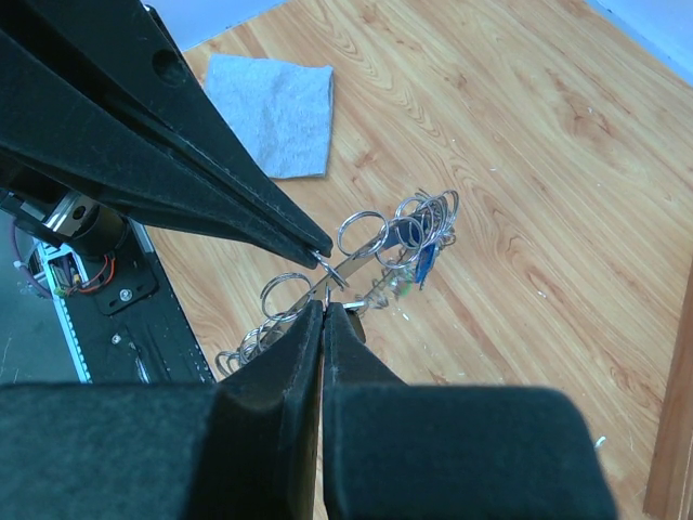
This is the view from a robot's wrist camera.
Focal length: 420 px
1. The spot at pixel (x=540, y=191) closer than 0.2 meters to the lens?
No
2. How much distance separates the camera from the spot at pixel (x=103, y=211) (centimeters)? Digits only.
46.7
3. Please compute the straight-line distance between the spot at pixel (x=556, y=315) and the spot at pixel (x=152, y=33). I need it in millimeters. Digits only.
463
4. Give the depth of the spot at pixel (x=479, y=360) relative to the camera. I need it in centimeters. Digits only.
44.2
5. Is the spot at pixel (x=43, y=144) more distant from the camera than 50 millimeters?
Yes
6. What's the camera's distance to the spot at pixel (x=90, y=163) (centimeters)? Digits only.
10.3
